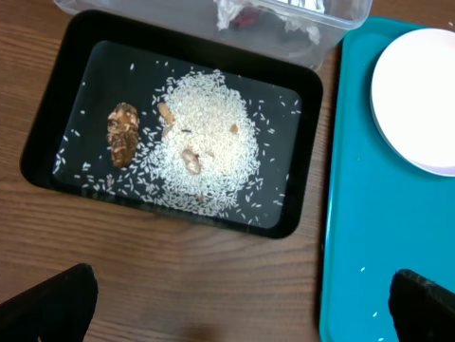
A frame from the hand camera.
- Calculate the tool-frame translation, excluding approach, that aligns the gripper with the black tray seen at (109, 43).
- Left: 15.2 cm, up: 5.1 cm.
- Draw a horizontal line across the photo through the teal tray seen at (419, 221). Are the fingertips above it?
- No.
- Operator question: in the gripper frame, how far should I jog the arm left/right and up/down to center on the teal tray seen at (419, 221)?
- Right: 20.7 cm, down: 14.1 cm.
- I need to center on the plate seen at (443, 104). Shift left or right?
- Right.
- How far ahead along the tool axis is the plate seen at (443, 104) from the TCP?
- 31.6 cm.
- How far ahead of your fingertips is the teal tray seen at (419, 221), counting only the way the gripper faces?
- 23.0 cm.
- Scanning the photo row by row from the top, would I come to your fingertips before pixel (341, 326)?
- Yes.
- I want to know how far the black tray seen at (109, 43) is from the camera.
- 34.4 cm.
